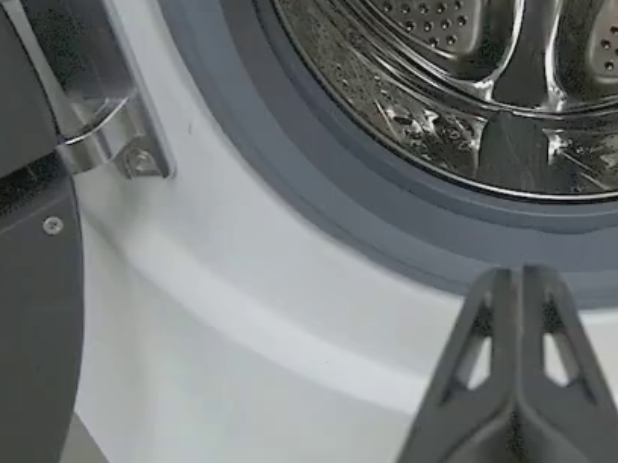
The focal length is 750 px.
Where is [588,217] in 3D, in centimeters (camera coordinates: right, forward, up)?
(16.0, 41.4, 0.8)

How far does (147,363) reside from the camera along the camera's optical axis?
466mm

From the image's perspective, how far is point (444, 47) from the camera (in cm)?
51.9

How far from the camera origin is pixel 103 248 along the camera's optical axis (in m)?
0.42

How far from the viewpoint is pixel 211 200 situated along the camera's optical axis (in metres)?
0.40

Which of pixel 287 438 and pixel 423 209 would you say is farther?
pixel 287 438

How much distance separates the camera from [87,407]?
510 mm

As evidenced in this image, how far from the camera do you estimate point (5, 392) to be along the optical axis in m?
0.36

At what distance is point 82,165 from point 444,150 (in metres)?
0.21

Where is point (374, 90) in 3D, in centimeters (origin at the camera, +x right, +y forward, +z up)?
(4.0, 47.1, 8.7)

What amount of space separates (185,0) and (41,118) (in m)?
0.07

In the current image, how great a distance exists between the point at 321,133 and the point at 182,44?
88 mm

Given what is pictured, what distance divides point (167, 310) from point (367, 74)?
7.13 inches

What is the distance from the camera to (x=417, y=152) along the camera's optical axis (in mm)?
464

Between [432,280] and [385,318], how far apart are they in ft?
0.14

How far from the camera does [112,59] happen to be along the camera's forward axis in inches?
14.31

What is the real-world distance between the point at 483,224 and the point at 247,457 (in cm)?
21.7

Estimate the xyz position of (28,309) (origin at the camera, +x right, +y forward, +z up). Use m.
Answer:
(-0.113, 0.355, -0.033)

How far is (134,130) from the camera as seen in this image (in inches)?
14.96
